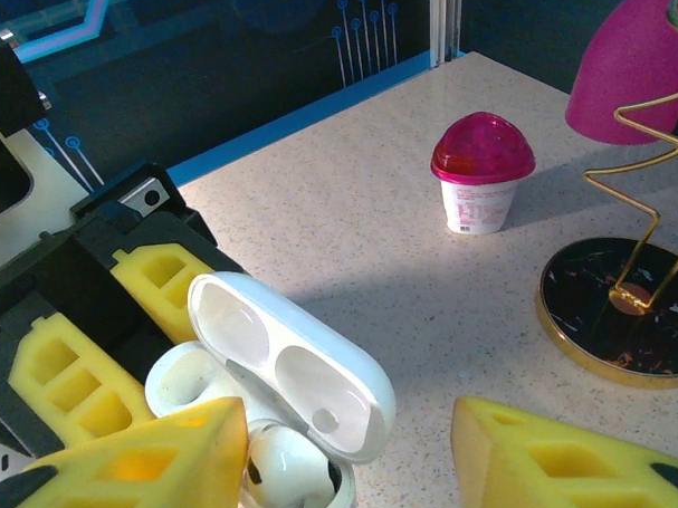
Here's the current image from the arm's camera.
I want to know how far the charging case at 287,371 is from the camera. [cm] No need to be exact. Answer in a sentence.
Along the camera's viewing axis, the charging case at 287,371 is 10cm out.

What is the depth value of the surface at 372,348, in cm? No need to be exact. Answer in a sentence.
The distance from the camera to the surface at 372,348 is 42cm.

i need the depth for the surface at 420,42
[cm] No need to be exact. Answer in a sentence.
The camera is separated from the surface at 420,42 by 81cm.

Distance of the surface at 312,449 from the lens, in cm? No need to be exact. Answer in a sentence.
The z-distance from the camera to the surface at 312,449 is 10cm.

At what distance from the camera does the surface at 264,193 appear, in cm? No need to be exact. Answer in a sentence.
The image puts the surface at 264,193 at a depth of 61cm.

